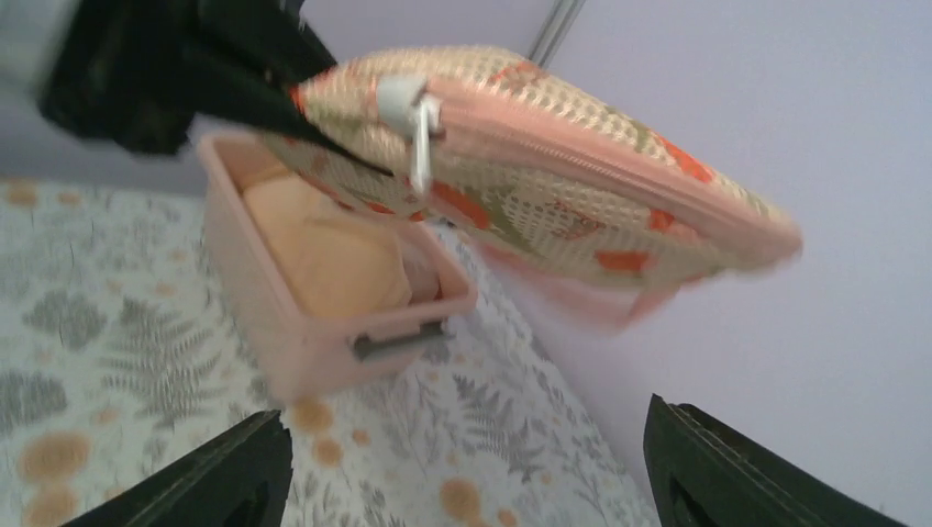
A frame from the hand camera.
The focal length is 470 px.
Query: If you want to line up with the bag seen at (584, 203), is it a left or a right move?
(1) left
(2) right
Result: 2
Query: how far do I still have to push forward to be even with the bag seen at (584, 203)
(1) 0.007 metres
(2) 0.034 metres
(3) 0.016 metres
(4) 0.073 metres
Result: 2
